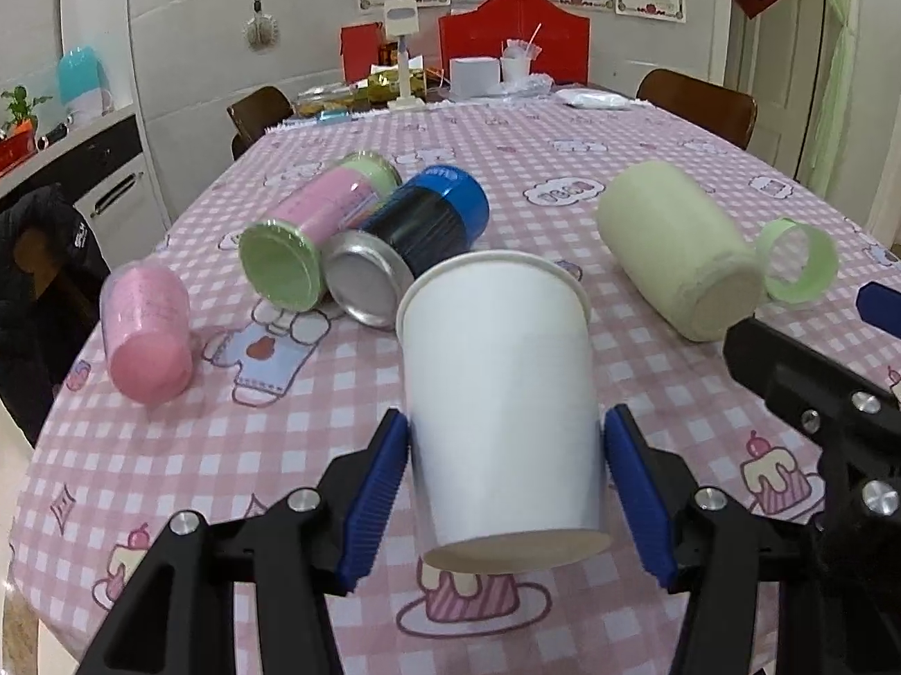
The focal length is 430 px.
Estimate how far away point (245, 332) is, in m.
0.239
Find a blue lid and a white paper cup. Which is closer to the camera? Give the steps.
Blue lid: at (452, 183), depth ~ 26.5 cm
White paper cup: at (491, 327), depth ~ 11.9 cm
Comparison: 11.9 < 26.5
Answer: white paper cup
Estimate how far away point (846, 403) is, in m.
0.064
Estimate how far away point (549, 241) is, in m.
0.327
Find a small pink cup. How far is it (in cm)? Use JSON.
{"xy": [144, 299], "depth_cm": 18.0}
